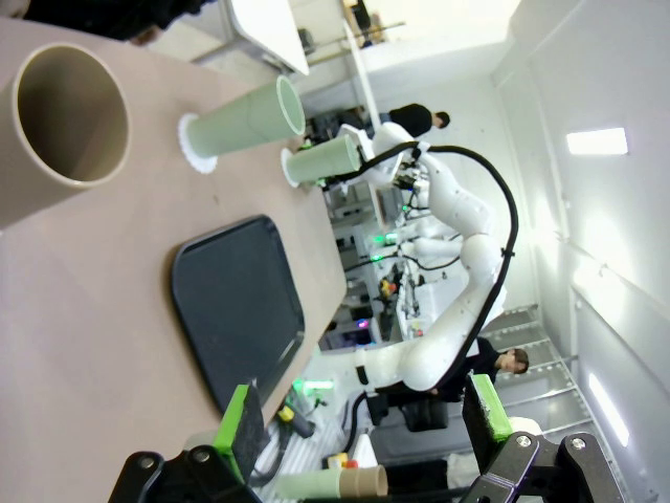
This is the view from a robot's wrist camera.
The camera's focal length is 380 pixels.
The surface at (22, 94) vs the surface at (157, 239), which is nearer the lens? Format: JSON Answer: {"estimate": "surface at (22, 94)"}
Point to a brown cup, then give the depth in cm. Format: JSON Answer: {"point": [59, 126], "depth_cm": 20}
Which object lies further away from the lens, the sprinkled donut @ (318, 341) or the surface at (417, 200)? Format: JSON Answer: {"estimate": null}
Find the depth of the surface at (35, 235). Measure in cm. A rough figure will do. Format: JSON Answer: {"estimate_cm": 26}
